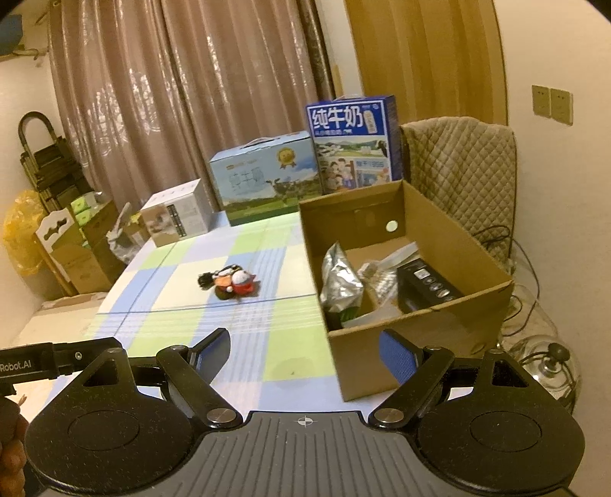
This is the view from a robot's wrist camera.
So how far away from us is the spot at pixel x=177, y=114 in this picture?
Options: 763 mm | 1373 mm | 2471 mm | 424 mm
1373 mm
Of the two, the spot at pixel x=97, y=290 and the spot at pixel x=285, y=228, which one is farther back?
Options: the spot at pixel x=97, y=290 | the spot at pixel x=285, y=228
the spot at pixel x=97, y=290
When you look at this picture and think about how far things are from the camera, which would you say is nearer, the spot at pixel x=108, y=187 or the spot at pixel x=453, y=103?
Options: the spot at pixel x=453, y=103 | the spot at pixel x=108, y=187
the spot at pixel x=453, y=103
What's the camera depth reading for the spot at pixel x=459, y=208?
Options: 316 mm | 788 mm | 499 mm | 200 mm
788 mm
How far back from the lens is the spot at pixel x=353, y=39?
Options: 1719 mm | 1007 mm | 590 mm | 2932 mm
590 mm
